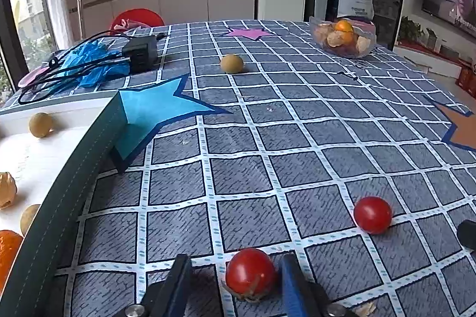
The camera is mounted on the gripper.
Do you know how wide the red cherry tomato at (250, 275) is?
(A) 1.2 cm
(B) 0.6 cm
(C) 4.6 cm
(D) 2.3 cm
(D) 2.3 cm
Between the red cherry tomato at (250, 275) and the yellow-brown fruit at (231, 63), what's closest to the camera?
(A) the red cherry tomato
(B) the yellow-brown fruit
(A) the red cherry tomato
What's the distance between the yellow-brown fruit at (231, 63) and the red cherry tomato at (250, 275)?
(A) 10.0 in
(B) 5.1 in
(A) 10.0 in
